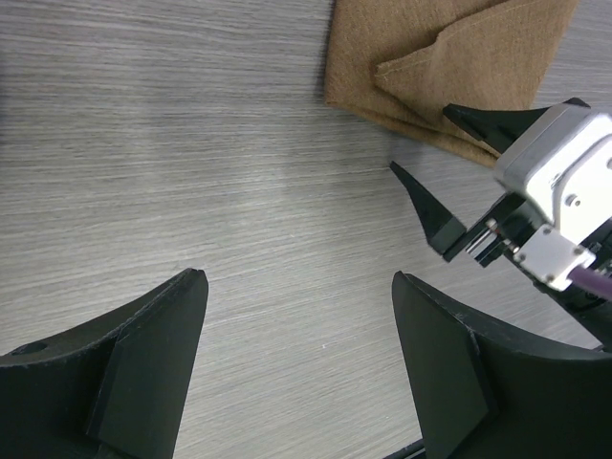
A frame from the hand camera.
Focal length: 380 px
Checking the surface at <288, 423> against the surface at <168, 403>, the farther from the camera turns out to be the surface at <288, 423>.
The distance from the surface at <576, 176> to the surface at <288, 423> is 30.6 cm.
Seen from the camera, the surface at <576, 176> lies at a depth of 14.5 cm.
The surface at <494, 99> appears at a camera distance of 35.4 cm.
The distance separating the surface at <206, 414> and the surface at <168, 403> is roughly 21.9 cm.
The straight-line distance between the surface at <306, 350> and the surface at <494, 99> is 29.3 cm.
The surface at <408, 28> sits 29.0 cm from the camera.
